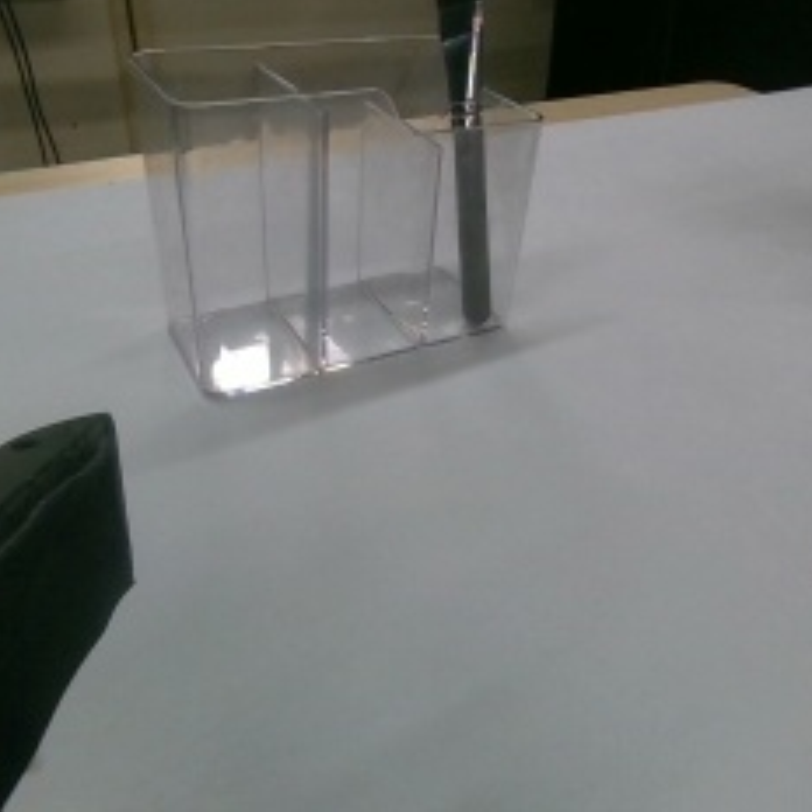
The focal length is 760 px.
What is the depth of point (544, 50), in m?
1.883
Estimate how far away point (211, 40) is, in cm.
144.9
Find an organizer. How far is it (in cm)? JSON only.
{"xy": [295, 134], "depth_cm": 22.0}
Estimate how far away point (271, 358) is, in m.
0.262
